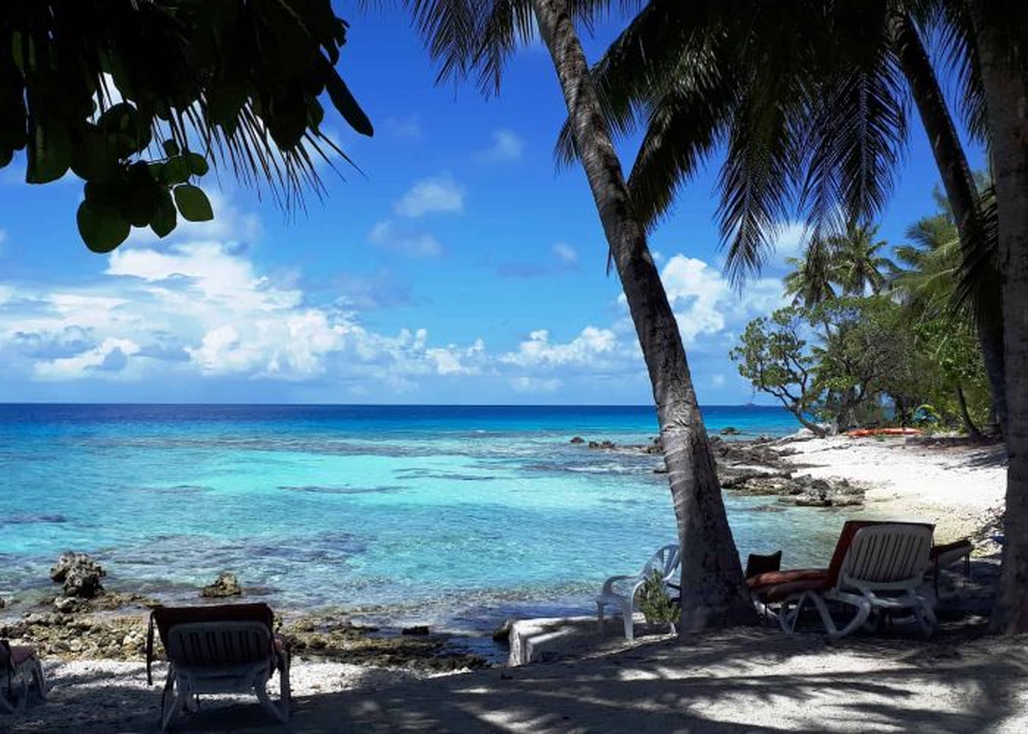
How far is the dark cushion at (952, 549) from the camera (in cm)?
772.5
